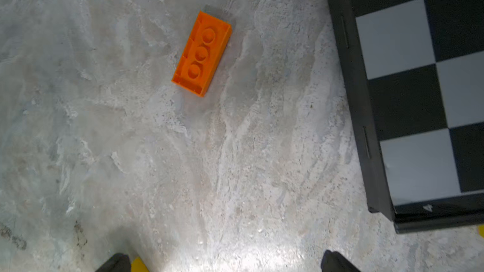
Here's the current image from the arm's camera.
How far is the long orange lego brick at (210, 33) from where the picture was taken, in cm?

Roughly 19 cm.

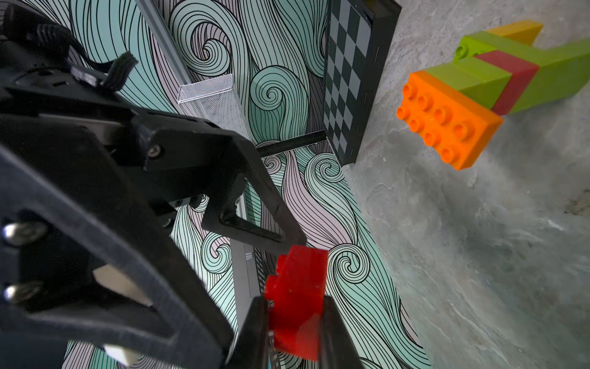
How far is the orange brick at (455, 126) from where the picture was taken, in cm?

Roughly 12 cm.

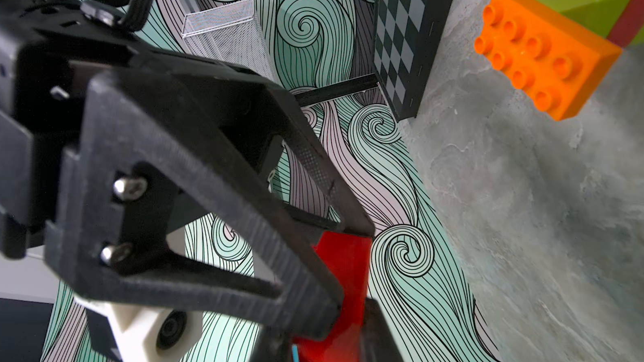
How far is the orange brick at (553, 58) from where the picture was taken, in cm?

Roughly 12 cm.

